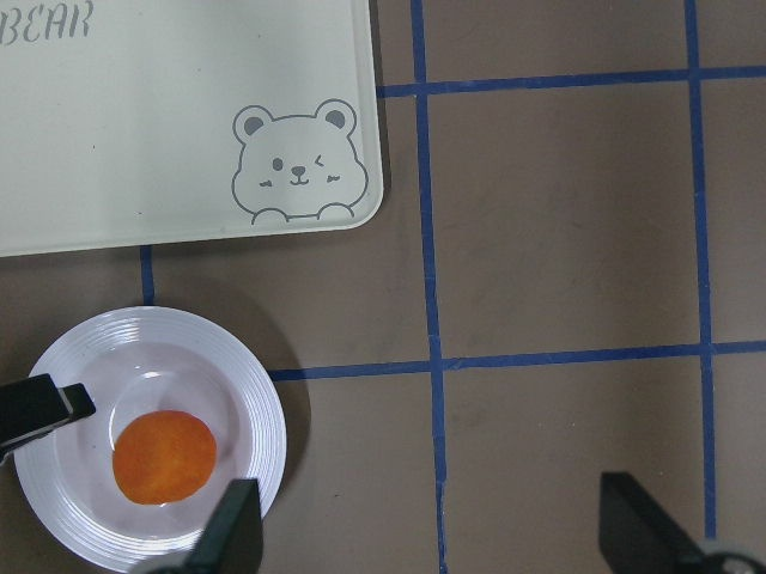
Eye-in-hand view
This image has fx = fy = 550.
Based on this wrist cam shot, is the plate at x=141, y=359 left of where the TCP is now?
Yep
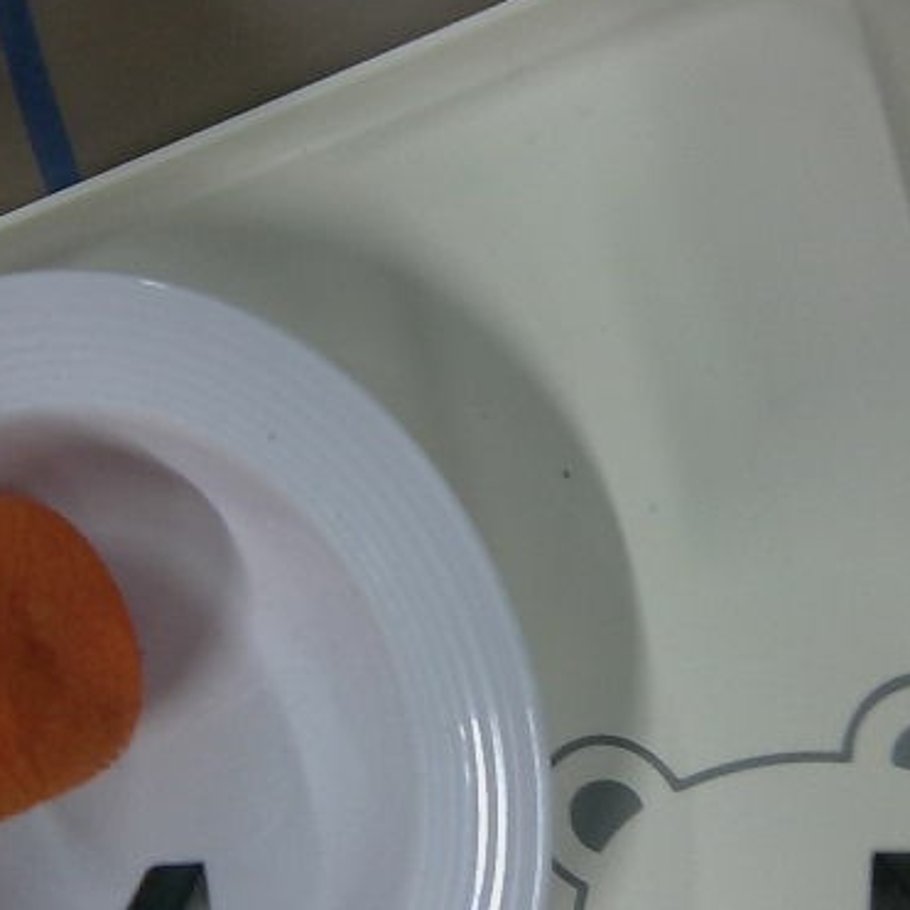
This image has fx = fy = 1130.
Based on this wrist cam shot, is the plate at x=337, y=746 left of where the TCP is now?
Yep
